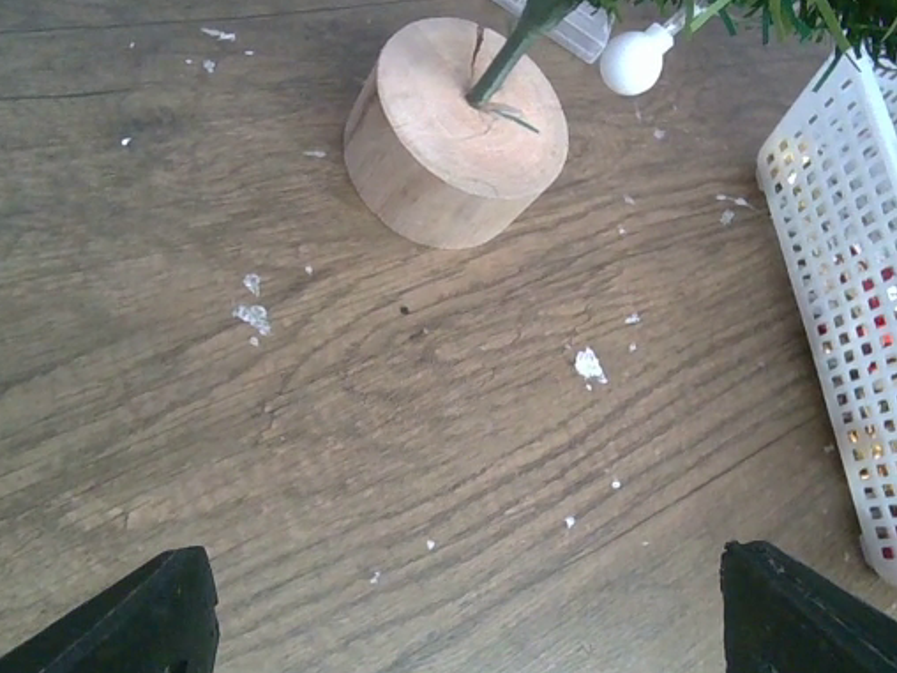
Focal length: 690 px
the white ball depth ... 6.7 inches
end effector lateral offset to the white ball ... right 1.6 inches
